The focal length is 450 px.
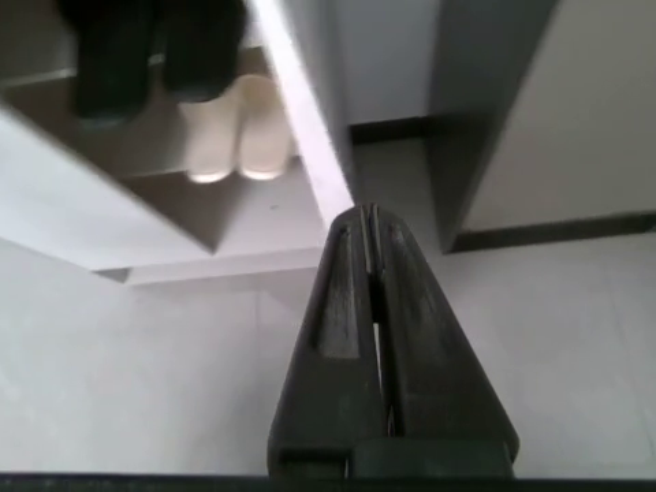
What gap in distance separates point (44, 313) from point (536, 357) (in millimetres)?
1133

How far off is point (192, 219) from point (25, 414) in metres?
0.627

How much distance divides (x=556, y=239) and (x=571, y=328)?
0.189m

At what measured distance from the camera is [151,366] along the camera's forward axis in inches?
40.58

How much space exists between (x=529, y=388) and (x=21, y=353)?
115.8 cm

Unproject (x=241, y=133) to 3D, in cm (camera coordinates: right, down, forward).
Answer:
(-13.3, -17.3, 68.8)

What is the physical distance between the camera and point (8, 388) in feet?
3.503

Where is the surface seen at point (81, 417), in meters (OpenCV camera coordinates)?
(-0.560, 0.389, 1.028)

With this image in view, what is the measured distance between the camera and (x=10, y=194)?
22.67 inches

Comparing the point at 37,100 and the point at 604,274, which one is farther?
the point at 604,274

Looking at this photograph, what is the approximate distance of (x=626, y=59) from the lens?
0.408 meters

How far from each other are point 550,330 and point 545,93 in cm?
64.4

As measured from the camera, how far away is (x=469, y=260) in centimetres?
98.8

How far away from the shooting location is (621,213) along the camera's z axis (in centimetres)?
81.1

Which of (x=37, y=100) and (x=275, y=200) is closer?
(x=37, y=100)

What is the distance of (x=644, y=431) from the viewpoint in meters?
0.875

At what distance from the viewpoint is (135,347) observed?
1.045 metres

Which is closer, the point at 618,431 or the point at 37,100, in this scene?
the point at 37,100

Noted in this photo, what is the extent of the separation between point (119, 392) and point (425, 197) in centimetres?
82.8

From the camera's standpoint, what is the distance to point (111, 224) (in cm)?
69.7

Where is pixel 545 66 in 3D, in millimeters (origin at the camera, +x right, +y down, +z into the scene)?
(197, -164, 403)
